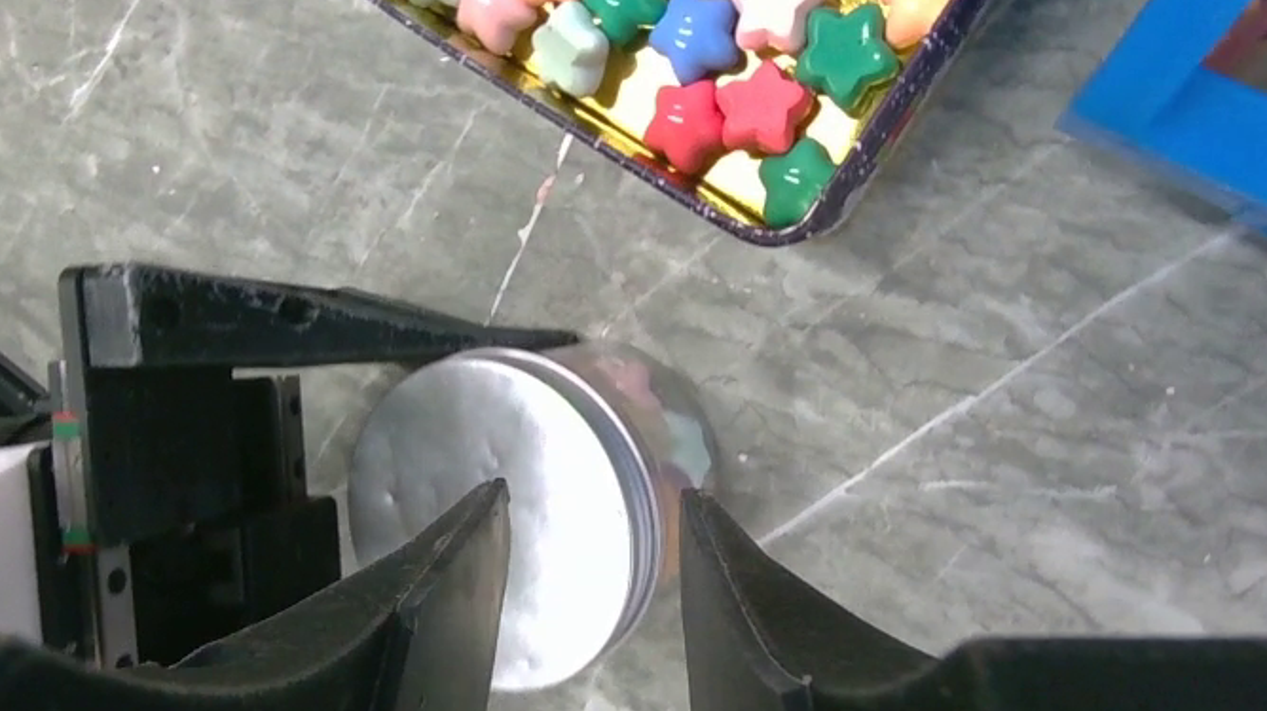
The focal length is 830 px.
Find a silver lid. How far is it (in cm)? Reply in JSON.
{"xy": [492, 414], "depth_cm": 19.0}
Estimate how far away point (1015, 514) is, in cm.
21.8
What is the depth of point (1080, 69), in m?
0.194
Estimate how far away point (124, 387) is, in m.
0.180
